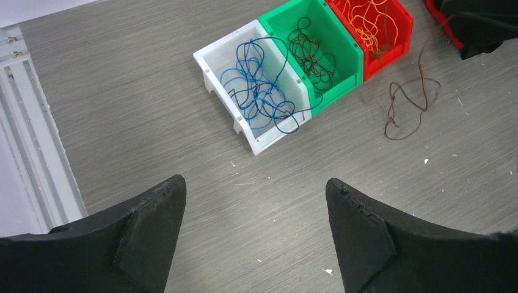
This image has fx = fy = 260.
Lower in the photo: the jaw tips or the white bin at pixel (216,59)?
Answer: the jaw tips
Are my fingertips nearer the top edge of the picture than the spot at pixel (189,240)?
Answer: yes
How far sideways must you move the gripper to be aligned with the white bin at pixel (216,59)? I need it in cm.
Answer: 6.7 left
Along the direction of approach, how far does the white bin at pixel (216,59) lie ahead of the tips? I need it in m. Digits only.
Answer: 0.306
